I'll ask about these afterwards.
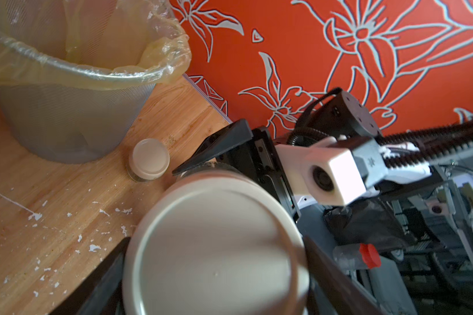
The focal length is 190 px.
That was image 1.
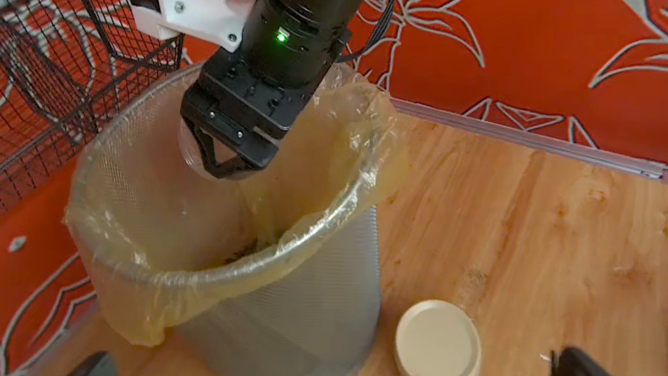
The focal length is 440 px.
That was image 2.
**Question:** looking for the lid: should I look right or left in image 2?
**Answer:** right

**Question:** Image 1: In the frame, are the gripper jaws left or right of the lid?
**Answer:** right

